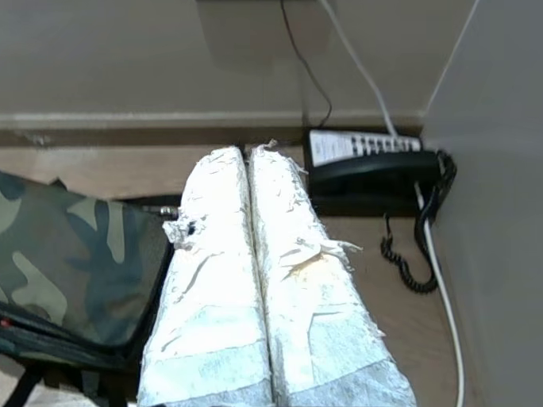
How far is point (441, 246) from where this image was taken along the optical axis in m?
0.882

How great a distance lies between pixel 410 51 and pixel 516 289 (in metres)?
0.389

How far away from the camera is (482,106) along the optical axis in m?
0.754

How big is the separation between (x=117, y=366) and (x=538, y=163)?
1.791ft

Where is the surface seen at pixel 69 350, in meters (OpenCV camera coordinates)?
(-0.244, 0.178, 0.594)

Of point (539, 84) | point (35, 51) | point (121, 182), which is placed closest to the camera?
point (539, 84)

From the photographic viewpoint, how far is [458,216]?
2.720 feet

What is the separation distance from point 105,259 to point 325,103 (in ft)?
1.591

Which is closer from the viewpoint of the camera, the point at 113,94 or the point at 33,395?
the point at 33,395

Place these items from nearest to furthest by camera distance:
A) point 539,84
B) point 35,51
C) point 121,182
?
point 539,84, point 35,51, point 121,182

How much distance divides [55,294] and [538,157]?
0.595 metres

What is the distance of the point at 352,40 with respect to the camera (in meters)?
0.802

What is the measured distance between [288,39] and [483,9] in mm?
270

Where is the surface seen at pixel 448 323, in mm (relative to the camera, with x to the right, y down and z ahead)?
(264, 182, 821)

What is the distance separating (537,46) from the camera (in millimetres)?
627

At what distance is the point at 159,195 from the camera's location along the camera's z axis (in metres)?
0.896

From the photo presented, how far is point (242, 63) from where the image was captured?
82.0cm

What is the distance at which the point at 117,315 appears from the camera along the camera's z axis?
1.981ft

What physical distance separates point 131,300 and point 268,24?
44.4 centimetres

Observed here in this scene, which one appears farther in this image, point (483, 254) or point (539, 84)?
point (483, 254)

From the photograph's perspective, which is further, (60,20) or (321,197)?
(321,197)

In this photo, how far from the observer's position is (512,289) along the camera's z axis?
692mm

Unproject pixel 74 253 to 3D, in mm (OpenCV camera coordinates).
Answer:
(-251, 64, 625)
